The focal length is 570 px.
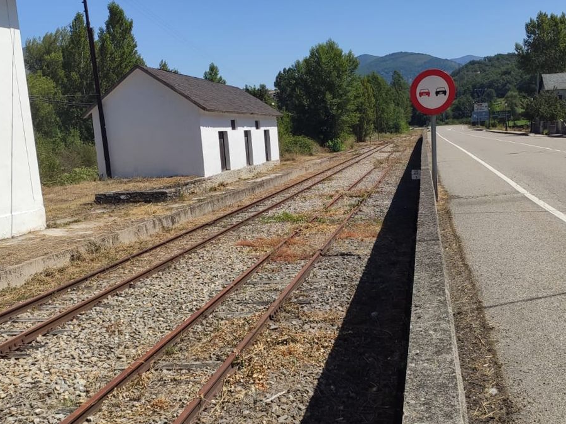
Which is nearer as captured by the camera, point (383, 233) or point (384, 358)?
point (384, 358)

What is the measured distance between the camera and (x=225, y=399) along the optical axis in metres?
4.12

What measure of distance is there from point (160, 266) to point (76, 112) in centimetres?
5103

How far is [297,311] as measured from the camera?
604 cm

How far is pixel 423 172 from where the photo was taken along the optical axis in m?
13.9

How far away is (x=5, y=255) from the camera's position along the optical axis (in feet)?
31.2

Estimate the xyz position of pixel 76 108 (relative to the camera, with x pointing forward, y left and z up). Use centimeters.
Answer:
(5484, 2026, 1018)

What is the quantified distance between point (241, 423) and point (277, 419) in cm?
24

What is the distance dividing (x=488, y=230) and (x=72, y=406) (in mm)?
6766

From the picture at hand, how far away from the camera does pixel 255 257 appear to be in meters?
9.04

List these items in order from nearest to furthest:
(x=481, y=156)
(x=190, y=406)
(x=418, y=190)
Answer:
(x=190, y=406), (x=418, y=190), (x=481, y=156)

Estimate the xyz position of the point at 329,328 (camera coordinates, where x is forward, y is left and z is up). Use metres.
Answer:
(5.48, -0.44, -1.12)

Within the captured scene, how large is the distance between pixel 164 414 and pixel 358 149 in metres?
53.4

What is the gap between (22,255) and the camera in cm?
950

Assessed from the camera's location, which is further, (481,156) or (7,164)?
(481,156)

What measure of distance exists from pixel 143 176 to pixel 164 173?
120 centimetres

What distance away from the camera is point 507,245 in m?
7.75

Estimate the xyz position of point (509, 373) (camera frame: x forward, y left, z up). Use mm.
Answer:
(3926, -1517, -1084)

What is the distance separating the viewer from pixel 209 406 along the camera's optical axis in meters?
4.02

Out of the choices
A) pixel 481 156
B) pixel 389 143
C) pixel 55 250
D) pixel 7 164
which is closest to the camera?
pixel 55 250

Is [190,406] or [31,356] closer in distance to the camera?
[190,406]

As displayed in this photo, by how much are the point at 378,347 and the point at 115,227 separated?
902 cm

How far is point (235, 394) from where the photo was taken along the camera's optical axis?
4.20 metres
